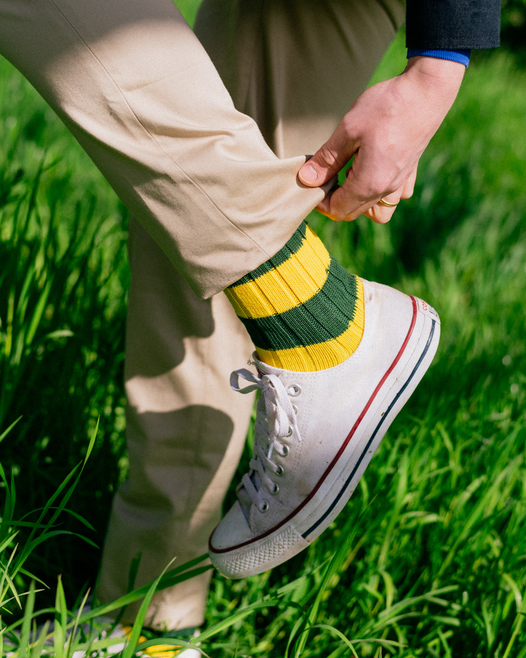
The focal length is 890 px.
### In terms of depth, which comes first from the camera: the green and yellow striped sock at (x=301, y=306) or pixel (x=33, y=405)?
The green and yellow striped sock at (x=301, y=306)

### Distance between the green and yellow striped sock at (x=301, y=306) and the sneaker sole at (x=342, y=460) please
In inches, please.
5.2 inches

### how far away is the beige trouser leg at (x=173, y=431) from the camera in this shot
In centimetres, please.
81.5 centimetres

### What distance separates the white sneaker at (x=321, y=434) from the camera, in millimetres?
729 millimetres

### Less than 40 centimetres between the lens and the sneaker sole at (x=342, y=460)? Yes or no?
No

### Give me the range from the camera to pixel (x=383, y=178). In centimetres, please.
67.2 centimetres

